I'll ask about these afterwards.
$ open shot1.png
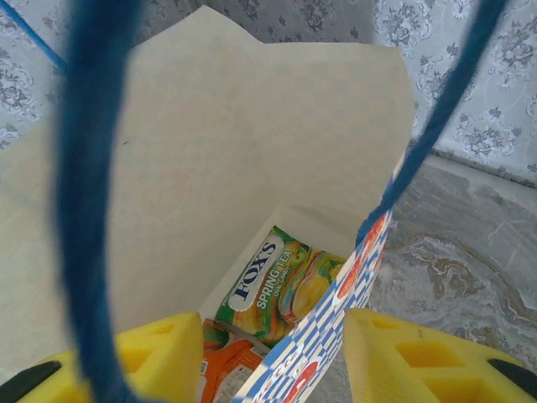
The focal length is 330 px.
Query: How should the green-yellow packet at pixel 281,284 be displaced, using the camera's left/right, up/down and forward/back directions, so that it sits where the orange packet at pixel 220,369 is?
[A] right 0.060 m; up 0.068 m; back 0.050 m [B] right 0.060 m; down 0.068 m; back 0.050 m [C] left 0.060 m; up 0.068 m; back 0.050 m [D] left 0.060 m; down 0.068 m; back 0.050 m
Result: D
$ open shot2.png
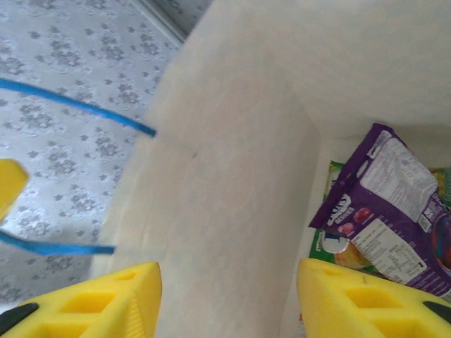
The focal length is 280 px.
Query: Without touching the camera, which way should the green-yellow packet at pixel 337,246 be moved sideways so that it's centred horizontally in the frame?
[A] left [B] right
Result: A
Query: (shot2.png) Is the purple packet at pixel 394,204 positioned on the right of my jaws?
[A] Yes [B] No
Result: A
